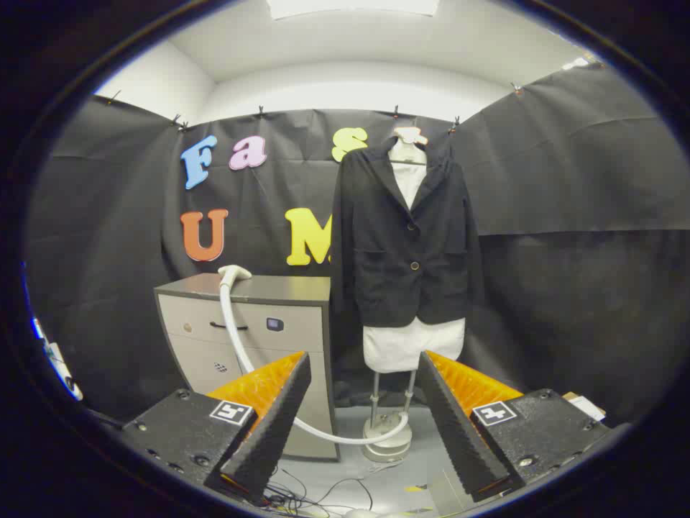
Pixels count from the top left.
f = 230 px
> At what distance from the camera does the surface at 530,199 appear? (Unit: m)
0.62 meters
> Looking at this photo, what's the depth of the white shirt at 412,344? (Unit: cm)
61 centimeters
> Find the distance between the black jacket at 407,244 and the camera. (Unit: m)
0.62 meters
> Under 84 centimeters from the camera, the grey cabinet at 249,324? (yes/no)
yes
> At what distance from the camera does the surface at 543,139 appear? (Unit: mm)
484 millimeters
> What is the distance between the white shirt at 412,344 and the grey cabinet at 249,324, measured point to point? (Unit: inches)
18 inches
